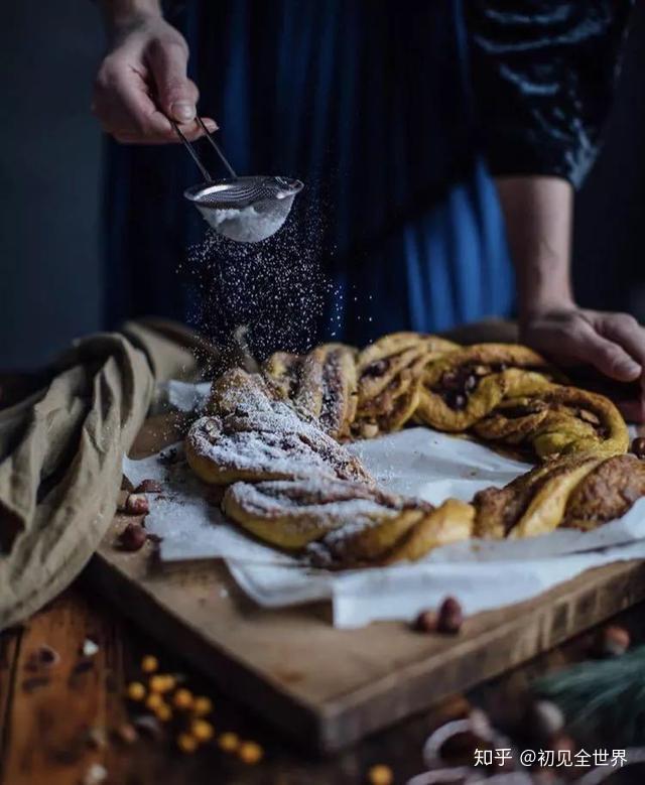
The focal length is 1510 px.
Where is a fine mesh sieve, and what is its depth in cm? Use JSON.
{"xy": [240, 199], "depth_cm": 108.1}
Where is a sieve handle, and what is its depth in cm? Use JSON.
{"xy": [217, 148], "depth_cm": 104.7}
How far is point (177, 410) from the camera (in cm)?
115.4
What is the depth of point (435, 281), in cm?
148.9
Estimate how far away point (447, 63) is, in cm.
140.5
